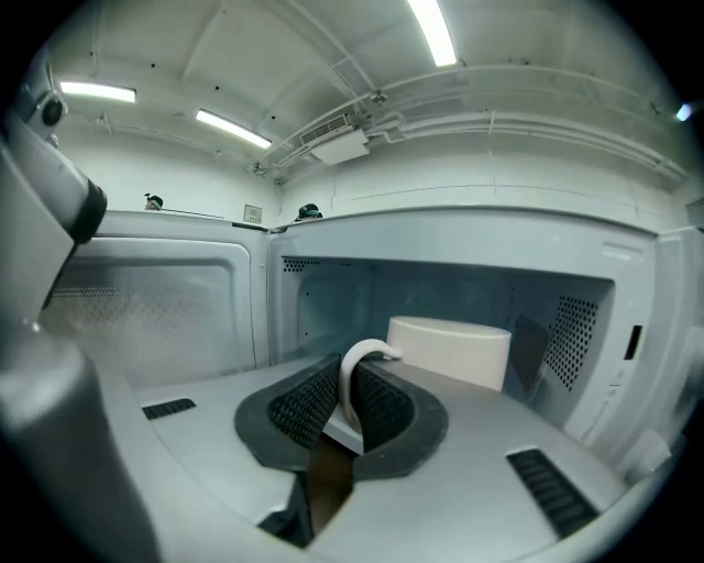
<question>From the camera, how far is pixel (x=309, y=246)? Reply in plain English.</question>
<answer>Looking through the camera, pixel (x=309, y=246) is about 0.5 feet away.</answer>
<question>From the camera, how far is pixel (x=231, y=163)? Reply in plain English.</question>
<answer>Looking through the camera, pixel (x=231, y=163) is about 8.6 feet away.</answer>
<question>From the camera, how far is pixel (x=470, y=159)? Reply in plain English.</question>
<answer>Looking through the camera, pixel (x=470, y=159) is about 5.3 feet away.</answer>
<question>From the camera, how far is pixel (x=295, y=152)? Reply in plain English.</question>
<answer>Looking through the camera, pixel (x=295, y=152) is about 8.5 feet away.</answer>
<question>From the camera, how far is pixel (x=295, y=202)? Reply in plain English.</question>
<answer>Looking through the camera, pixel (x=295, y=202) is about 11.4 feet away.</answer>
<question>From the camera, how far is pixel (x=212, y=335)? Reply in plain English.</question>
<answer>Looking through the camera, pixel (x=212, y=335) is about 0.4 feet away.</answer>
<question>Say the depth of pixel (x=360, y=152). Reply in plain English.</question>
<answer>From the lens, pixel (x=360, y=152) is about 7.3 feet away.</answer>
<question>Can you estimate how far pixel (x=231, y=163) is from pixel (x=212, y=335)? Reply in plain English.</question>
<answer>The straight-line distance between pixel (x=212, y=335) and pixel (x=231, y=163) is 13.8 feet.</answer>
